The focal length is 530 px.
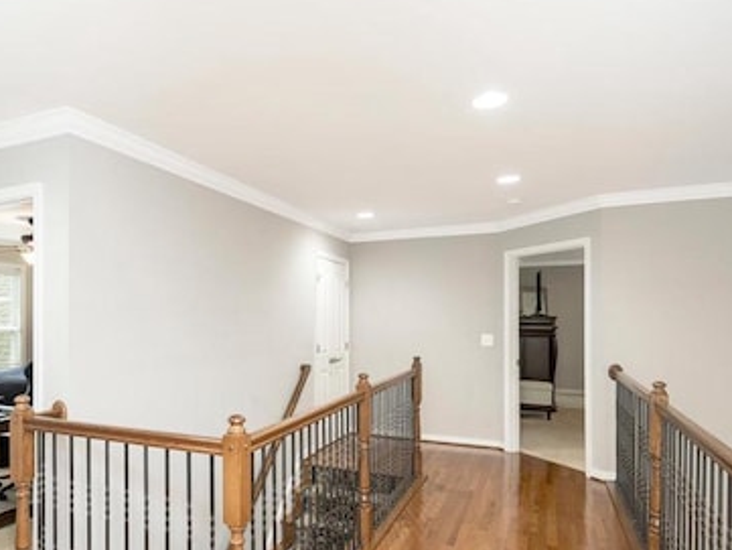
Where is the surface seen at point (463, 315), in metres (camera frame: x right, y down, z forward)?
(1.05, 0.50, 6.35)

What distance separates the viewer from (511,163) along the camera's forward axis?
4.08 metres

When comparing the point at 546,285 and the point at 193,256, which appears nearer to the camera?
the point at 193,256

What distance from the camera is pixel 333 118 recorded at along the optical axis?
305cm

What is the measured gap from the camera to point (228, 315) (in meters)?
4.12

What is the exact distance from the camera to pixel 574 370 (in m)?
9.67

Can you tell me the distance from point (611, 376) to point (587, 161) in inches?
67.6

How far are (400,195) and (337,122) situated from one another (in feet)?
6.05

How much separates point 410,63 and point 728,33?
47.4 inches

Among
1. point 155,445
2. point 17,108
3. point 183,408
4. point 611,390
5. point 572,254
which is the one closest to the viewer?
point 155,445

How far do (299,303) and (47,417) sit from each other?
3.24m

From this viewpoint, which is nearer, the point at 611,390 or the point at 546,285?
the point at 611,390

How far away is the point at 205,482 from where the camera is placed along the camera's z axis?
353 cm

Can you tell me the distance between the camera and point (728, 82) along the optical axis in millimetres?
2921

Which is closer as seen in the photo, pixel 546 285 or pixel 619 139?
pixel 619 139

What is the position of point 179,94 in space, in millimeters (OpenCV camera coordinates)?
(-928, -871, 2603)

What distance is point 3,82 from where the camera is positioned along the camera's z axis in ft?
7.65

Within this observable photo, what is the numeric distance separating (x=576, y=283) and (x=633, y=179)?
5.27 m

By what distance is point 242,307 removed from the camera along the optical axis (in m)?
4.33

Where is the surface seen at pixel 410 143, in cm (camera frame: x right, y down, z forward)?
(24, -80, 352)

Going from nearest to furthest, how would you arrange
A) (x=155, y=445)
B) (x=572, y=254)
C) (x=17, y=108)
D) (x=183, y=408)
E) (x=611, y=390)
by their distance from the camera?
(x=155, y=445), (x=17, y=108), (x=183, y=408), (x=611, y=390), (x=572, y=254)

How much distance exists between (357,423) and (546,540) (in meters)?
1.46

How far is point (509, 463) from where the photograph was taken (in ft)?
18.1
